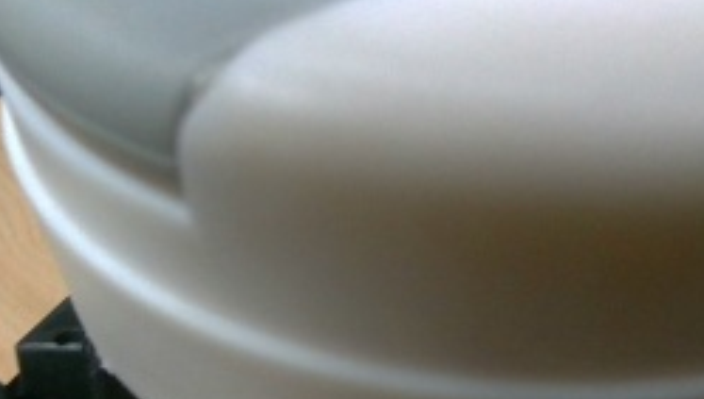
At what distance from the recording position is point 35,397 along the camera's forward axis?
0.073 meters

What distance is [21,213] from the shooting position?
36.7 cm

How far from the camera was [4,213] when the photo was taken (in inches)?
14.47

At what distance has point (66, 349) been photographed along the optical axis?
0.072 meters

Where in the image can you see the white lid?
[476,179]
